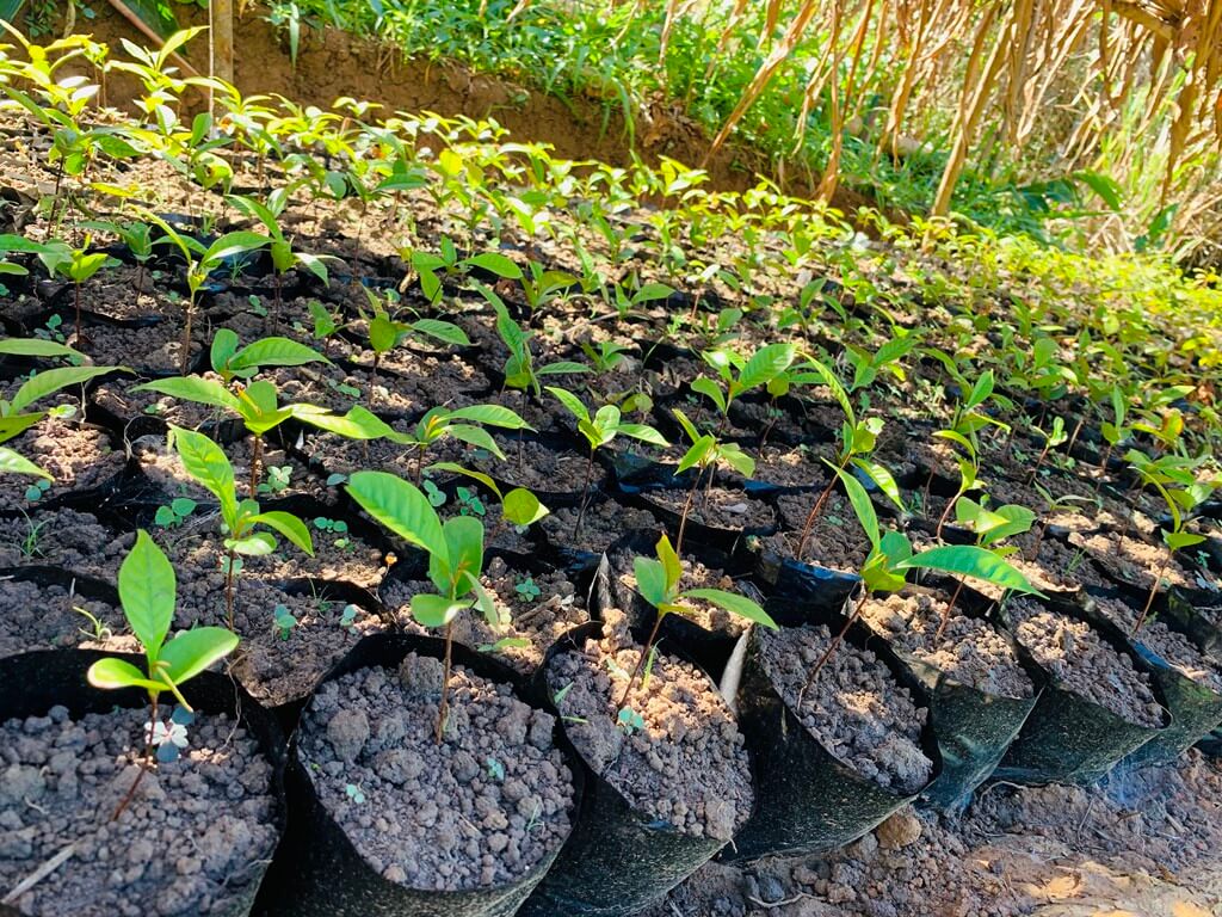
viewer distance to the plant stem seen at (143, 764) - 58 cm
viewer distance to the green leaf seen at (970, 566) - 69 cm
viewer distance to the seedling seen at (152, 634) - 55 cm
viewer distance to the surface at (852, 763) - 77 cm
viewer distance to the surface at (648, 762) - 71 cm
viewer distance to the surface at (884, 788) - 75 cm
